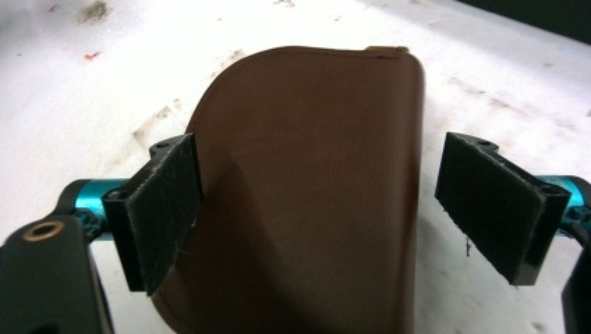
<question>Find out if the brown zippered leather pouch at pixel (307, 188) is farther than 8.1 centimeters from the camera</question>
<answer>Yes</answer>
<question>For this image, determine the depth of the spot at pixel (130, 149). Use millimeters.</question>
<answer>Close to 155 millimeters.</answer>
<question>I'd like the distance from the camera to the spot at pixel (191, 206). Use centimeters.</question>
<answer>Depth: 9.7 centimeters.</answer>
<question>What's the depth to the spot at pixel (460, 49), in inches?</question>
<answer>Its depth is about 5.4 inches.</answer>
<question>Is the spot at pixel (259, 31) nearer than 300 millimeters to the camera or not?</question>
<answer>Yes</answer>
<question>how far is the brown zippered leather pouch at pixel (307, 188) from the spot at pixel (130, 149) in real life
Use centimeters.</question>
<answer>It's about 10.2 centimeters.</answer>
